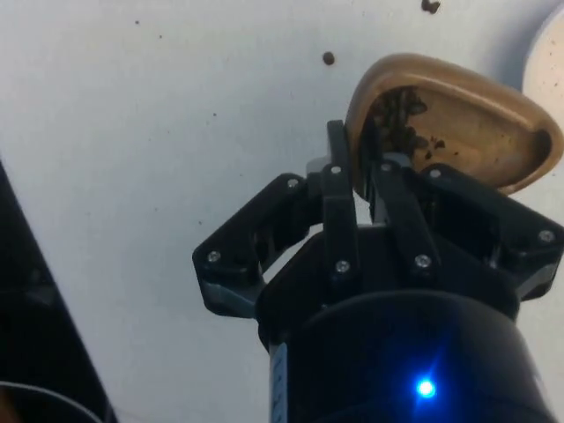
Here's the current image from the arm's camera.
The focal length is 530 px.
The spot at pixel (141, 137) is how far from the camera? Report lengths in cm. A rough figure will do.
47 cm
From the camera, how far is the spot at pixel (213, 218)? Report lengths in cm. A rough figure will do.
51 cm
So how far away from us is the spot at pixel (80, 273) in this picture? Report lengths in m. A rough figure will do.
0.57 m
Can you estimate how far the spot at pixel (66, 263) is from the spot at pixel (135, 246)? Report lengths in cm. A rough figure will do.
8 cm
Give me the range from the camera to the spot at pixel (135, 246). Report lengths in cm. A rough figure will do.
54 cm
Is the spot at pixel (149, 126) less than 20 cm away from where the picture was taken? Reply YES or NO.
NO
